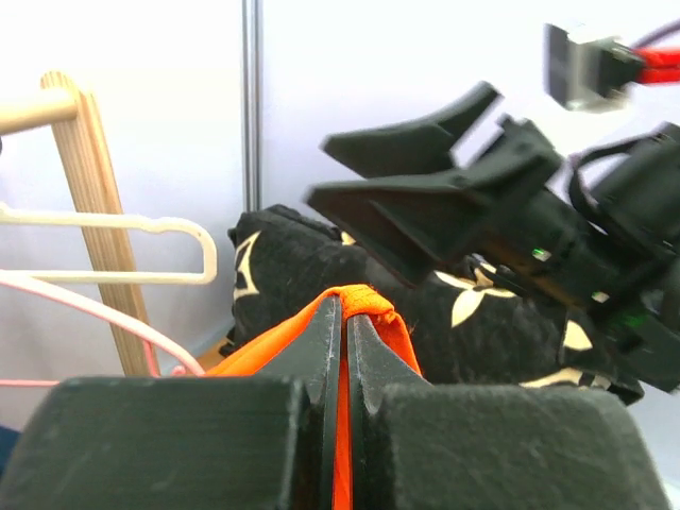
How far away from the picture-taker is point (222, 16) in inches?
27.06

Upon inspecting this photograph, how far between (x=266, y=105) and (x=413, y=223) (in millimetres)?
663

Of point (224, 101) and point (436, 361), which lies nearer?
point (436, 361)

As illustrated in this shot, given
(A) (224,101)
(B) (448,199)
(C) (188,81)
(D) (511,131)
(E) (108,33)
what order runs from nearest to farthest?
(B) (448,199) < (D) (511,131) < (E) (108,33) < (C) (188,81) < (A) (224,101)

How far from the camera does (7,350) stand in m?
0.554

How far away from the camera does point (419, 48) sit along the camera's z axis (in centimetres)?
63.7

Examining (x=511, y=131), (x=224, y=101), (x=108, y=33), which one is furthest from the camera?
(x=224, y=101)

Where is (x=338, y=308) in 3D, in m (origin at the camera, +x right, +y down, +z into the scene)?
(-0.003, 0.016, 0.131)

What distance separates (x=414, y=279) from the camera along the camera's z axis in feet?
0.776

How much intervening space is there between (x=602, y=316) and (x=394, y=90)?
51.8cm

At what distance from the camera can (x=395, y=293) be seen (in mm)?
613

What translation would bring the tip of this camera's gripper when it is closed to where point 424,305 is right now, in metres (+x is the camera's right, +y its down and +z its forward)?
(0.112, 0.048, 0.445)

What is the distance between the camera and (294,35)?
71.3 centimetres

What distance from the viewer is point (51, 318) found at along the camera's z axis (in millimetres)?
595

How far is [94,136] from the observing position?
1.271 ft

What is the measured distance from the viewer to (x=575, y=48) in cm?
20.9

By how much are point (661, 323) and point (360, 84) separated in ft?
1.908

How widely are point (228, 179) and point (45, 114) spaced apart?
0.486 metres

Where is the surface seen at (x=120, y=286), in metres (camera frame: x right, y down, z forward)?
(-0.259, 0.032, 0.472)

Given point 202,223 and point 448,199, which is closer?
point 448,199

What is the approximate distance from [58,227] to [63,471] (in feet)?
2.155

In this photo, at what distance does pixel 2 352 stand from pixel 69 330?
8.8cm

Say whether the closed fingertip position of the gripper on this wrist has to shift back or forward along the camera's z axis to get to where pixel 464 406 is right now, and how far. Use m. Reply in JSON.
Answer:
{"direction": "back", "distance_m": 0.117}

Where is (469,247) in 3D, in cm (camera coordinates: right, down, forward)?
(6.5, -0.6, 22.0)

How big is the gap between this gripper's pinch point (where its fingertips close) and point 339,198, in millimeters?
89

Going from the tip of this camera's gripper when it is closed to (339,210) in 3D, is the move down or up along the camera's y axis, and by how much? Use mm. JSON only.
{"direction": "up", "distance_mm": 45}

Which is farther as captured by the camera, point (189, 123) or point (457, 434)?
point (189, 123)
